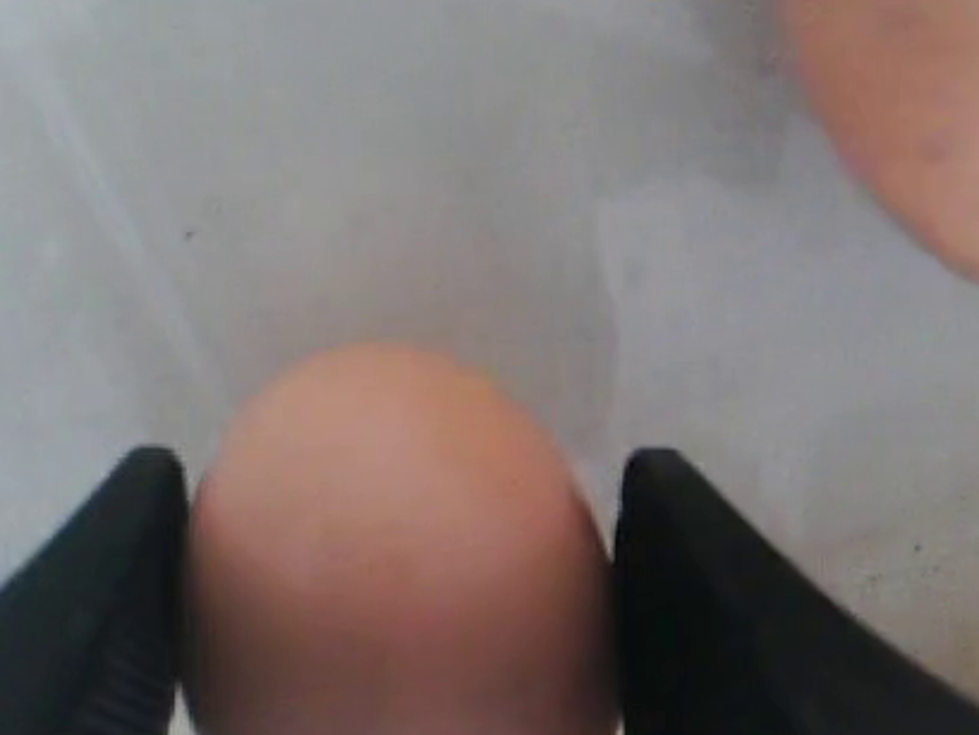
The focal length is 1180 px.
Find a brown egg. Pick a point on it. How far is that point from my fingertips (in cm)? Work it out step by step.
Where the fingertips would meet: pixel (407, 533), depth ≈ 12.0 cm
Brown egg: pixel (398, 683), depth ≈ 9.8 cm
Ahead = object depth − fingertip depth = 9.8 − 12.0 = -2.2 cm
Right of the fingertips ≈ -0.1 cm
Down from the fingertips ≈ 0.7 cm
Straight-line distance = √(ahead² + right² + down²) = √((-2.2)² + (-0.1)² + 0.7²) = 2.3 cm
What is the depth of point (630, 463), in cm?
11.8
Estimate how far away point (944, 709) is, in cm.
7.6
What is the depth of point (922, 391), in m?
0.139
